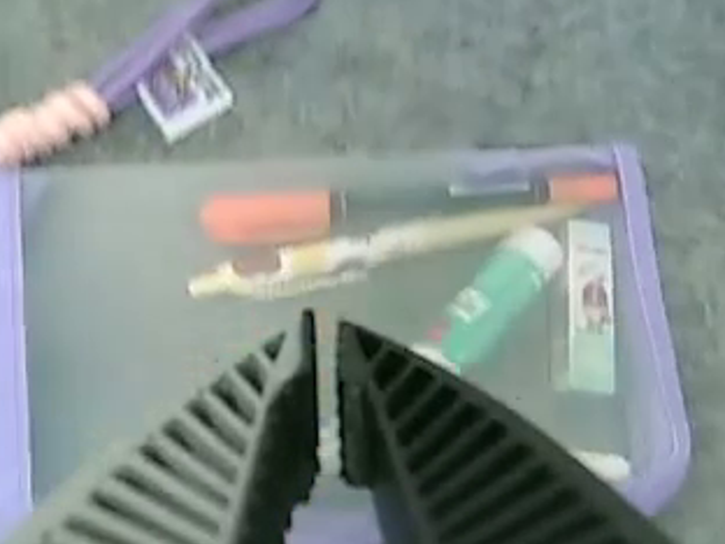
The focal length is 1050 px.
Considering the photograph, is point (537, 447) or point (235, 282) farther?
point (235, 282)

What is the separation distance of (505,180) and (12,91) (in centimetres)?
17.3

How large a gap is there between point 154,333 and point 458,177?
122mm

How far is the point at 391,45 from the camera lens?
391mm

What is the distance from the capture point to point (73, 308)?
32.3 centimetres

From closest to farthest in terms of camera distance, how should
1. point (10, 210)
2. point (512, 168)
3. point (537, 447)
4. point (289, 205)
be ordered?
point (537, 447), point (10, 210), point (289, 205), point (512, 168)

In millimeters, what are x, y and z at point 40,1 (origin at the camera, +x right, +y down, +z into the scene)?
(-111, -94, 361)

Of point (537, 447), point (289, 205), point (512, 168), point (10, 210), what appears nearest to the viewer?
point (537, 447)

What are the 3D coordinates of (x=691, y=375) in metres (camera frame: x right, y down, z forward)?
(0.116, 0.036, 0.370)

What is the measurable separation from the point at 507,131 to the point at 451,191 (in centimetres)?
3.7

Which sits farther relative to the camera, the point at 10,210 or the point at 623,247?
the point at 623,247

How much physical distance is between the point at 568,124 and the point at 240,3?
132 mm

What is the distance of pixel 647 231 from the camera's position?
38.2cm

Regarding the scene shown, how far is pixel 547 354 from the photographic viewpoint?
358 mm

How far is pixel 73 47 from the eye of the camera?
0.36 m

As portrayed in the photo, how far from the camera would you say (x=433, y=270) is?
35.9 cm

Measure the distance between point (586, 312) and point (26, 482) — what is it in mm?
188

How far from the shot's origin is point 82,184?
13.34 inches

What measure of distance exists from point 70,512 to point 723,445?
30.7 centimetres

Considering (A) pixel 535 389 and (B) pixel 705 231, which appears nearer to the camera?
(A) pixel 535 389

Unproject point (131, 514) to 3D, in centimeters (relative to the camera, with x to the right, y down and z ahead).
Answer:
(-2.1, 2.2, 9.8)

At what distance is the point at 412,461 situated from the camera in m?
0.11

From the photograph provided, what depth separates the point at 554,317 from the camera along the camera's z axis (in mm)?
364
